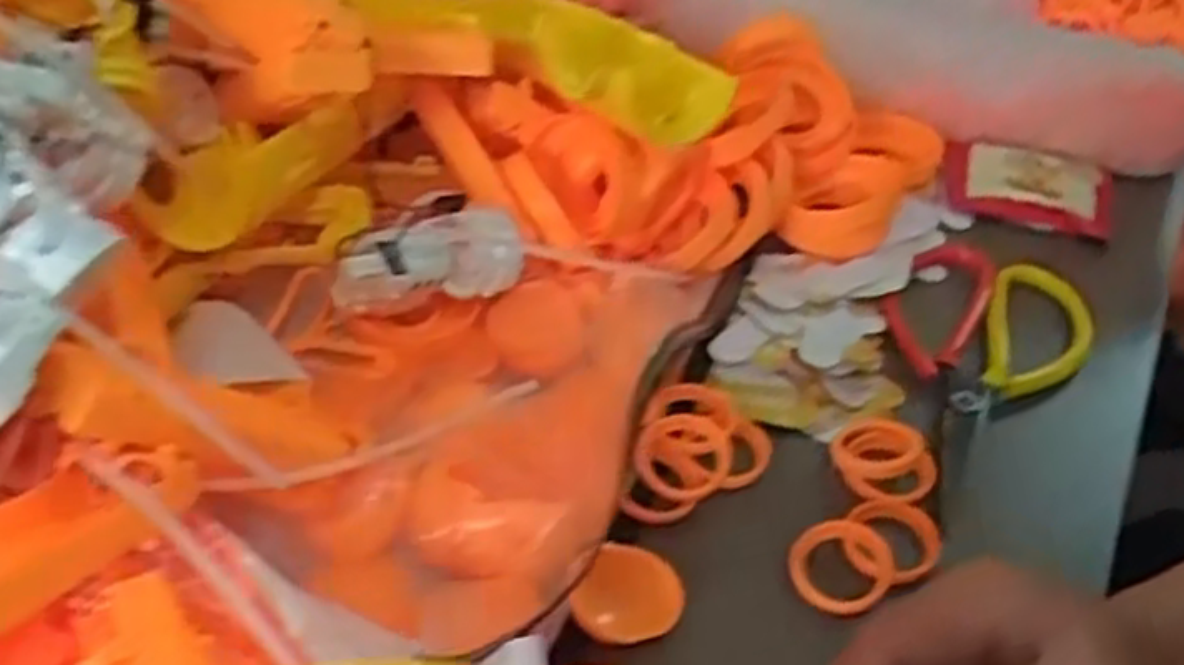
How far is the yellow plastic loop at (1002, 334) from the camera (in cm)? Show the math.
Edges: (1026, 263), (1026, 396)
Actual size ≈ 6.0 cm
Size in the image = 396 - 263 = 133 px
Focal length ≈ 1160 px
Depth = focal length × actual size / size in the image = 1160 × 6.0 / 133 = 52.3 cm
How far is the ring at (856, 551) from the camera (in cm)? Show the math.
Edges: (787, 565), (896, 565)
Actual size ≈ 4.0 cm
Size in the image = 896 - 787 = 109 px
Depth = focal length × actual size / size in the image = 1160 × 4.0 / 109 = 42.6 cm
